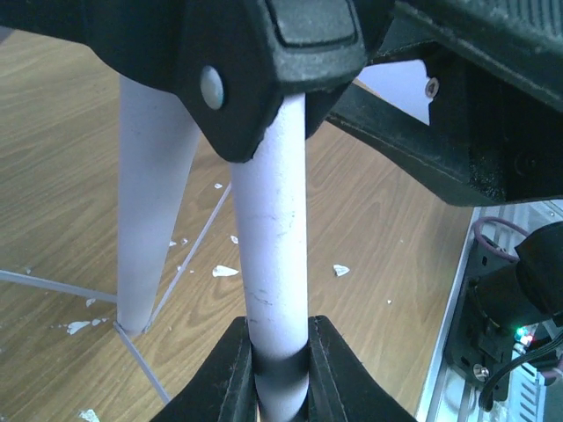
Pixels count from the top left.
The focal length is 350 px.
Q1. the camera and the surface at (406, 197) more than 0.6 metres apart? (Y/N)
A1. N.

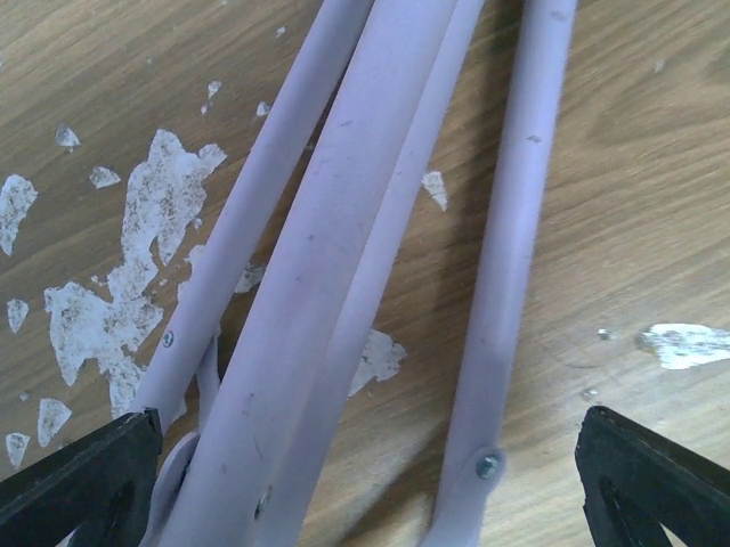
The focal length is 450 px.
Q2. the camera and the surface at (126, 489) more than 0.03 metres apart? (Y/N)
A2. Y.

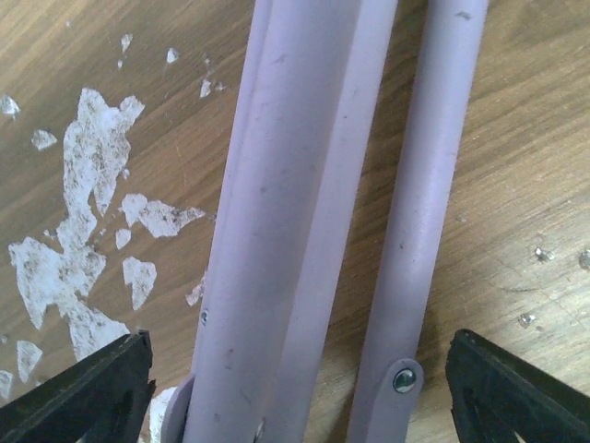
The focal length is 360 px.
Q3. the camera and the surface at (170, 384) more than 0.07 metres apart? (Y/N)
A3. Y.

